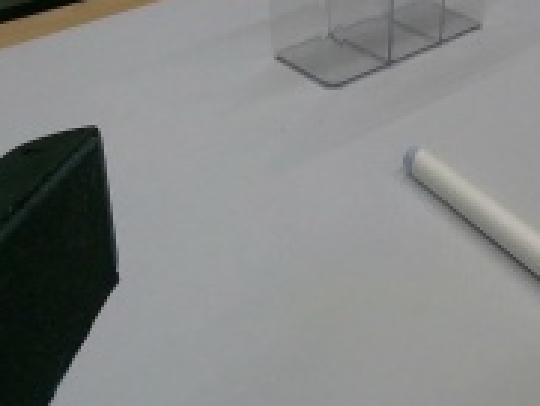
> From the surface at column 150, row 368, how far is the surface at column 457, row 213 in cm?
13.5
> What's the camera's distance to the surface at column 150, row 368 in cm?
21.9
> Can you tell how far the surface at column 31, row 228 is from the camera in cm?
8.0
> camera to the surface at column 252, row 91 distance pls
Use cm.
36.5
